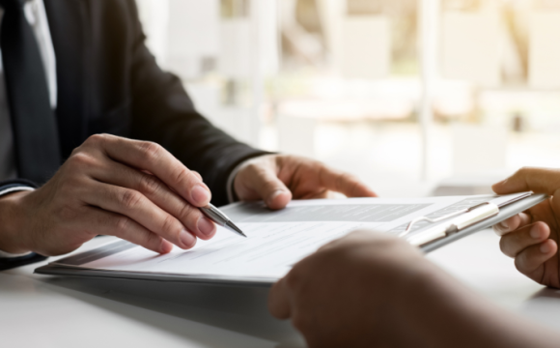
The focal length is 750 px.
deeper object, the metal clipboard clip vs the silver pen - the silver pen
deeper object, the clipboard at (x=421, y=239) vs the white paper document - the white paper document
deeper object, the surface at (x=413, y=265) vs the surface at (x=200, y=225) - the surface at (x=200, y=225)
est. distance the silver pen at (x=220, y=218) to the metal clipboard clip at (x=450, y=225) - 17cm
